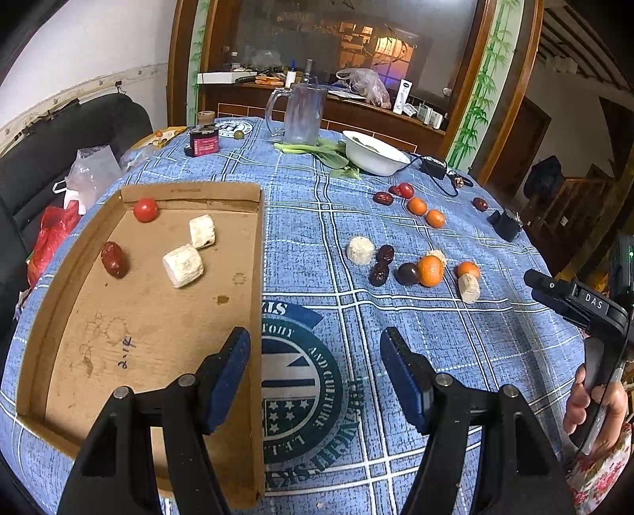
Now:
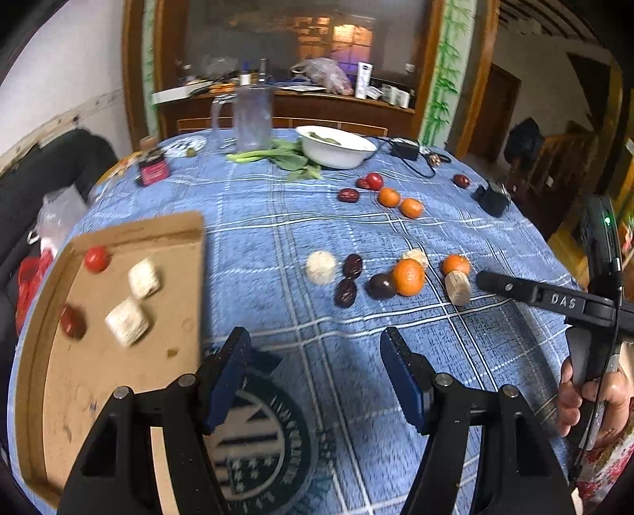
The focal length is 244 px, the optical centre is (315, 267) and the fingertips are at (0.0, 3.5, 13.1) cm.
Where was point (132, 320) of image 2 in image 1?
[191, 263]
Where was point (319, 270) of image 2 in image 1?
[359, 251]
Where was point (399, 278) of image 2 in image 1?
[423, 269]
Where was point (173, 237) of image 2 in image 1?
[227, 204]
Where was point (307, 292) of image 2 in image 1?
[347, 268]
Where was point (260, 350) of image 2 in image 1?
[305, 307]
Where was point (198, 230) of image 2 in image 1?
[254, 201]
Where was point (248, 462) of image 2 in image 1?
[285, 404]
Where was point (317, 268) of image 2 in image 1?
[358, 249]
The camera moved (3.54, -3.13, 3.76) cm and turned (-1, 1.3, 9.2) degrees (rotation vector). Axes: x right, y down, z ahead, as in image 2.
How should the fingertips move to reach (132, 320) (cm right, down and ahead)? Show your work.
In image 1: (191, 263)
Lens distortion: too large to triangulate
Depth by eye ≈ 15.0 cm
Right of the camera ≈ -14.5 cm
Down from the camera ≈ 4.2 cm
Offset = (right, down, depth) - fingertips = (-14.5, 4.2, 15.0) - (0.0, 3.5, 13.1) = (-14.5, 0.7, 1.9) cm
Between the fingers? no
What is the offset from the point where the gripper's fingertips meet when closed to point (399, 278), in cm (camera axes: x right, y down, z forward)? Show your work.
In image 1: (423, 269)
Lens distortion: small
Corrected for the turn = (423, 269) rotated by (1, -1.3, -9.2) degrees = (415, 248)
Parallax in y = 248 - 278 = -30 px
Pixels from centre = 248 - 267 = -19 px
Depth = (focal length · move down - pixels from centre · move ahead) / parallax = (244 · (-3.13) - (-19) · 3.76) / (-30) = (-763.72 - (-71.44)) / (-30) = -692.28 / (-30) = 23.1 cm
Right of the camera ≈ 8.2 cm
Down from the camera ≈ 1.1 cm
Offset = (right, down, depth) - fingertips = (8.2, 1.1, 23.1) - (0.0, 3.5, 13.1) = (8.2, -2.4, 10.0) cm
Between the fingers? no
